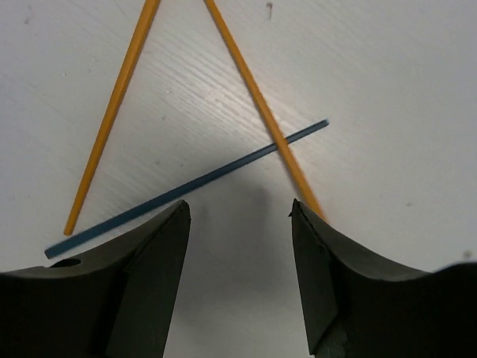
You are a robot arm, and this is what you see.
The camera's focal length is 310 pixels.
**Question:** Are you pointing at the plain orange stick at (109, 116) closely enough that the miss is under 1.4 in?
**Answer:** no

**Question:** Question for the scene: gripper goes 1.6 in ahead in its facing direction — is the plain orange stick at (109, 116) still beyond it?
**Answer:** yes

